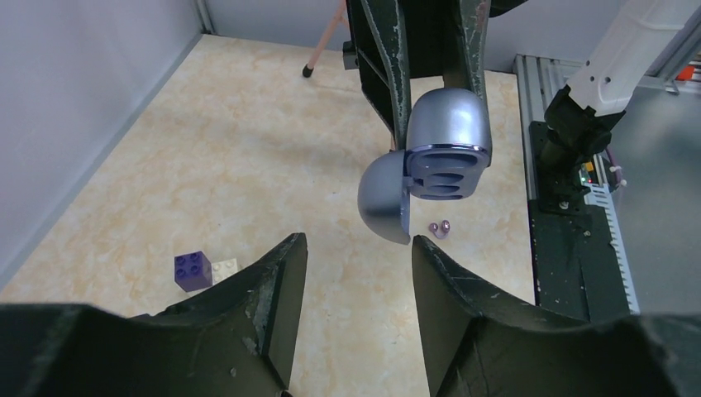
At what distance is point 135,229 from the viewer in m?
0.530

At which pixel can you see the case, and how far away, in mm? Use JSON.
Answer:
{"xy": [447, 141], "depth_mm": 109}

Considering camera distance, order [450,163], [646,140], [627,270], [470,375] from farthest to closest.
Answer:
[646,140]
[627,270]
[450,163]
[470,375]

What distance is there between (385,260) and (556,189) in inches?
11.79

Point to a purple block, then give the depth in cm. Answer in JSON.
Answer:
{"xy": [192, 270], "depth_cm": 41.1}

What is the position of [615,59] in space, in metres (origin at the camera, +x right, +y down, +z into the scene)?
(0.309, -0.166, 0.421)

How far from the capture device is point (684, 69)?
0.722m

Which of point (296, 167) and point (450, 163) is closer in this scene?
point (450, 163)

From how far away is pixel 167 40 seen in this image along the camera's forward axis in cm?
75.5

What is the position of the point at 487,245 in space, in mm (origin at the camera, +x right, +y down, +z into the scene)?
(192, 68, 521)

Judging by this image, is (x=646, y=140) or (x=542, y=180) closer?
(x=542, y=180)

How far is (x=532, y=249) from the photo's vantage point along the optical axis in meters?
0.520

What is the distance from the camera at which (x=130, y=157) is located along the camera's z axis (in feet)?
2.003

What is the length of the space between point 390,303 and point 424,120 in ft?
1.282

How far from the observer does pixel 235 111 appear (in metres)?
0.677

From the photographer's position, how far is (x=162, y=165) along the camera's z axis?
1.969 ft

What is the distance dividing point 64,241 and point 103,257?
7.3cm

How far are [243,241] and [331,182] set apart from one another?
166mm

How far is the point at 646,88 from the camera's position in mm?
723
